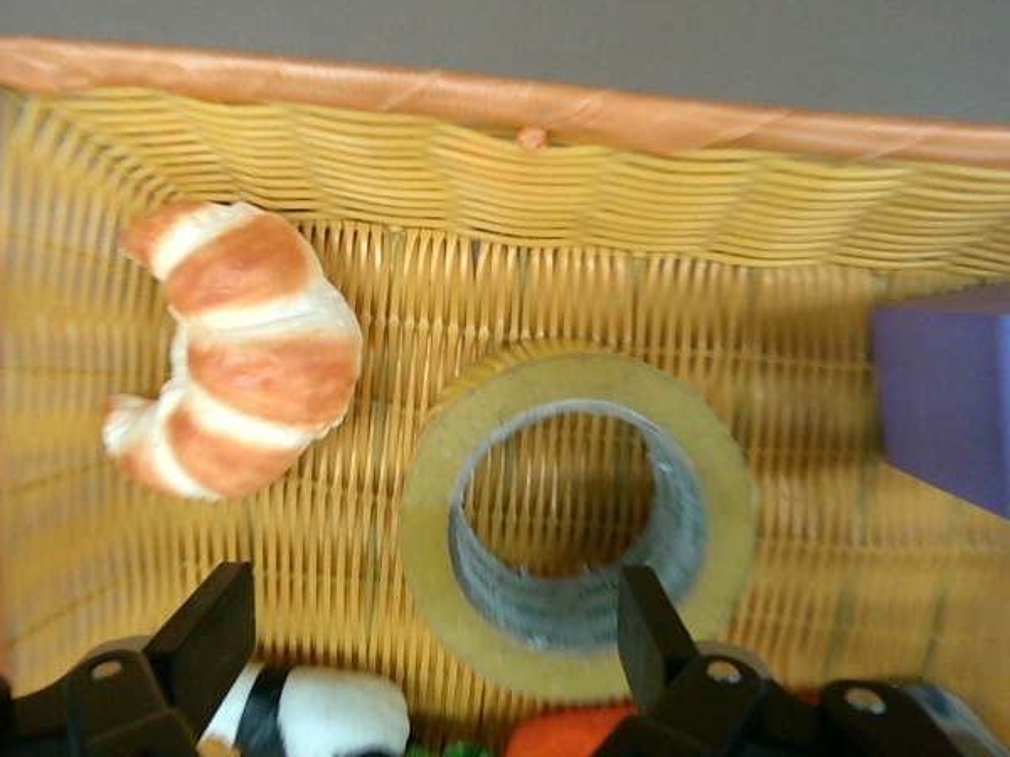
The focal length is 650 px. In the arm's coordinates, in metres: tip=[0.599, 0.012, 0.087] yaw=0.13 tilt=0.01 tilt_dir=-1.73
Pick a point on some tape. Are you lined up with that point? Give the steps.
Tape: pixel (428, 513)
Spot straight below the gripper: (443, 548)
Error right in the image: about -0.004 m
Error up in the image: about 0.012 m
Image right, in the arm's axes = (cos(yaw), sin(yaw)) = (cos(0.13), sin(0.13)) = (0.992, 0.130)
Image up, in the arm's axes = (-sin(yaw), cos(yaw)) = (-0.130, 0.992)
Move = error right * image right + error up * image up = -0.004 * (0.992, 0.130) + 0.012 * (-0.130, 0.992) = (-0.006, 0.011) m
Target = tip + move = (0.599, 0.012) + (-0.006, 0.011) = (0.593, 0.023) m
Distance to move = sqrt((-0.006)^2 + 0.011^2) = 0.013 m
Lined up (within 0.02 m)? 0.013 < 0.02, so yes
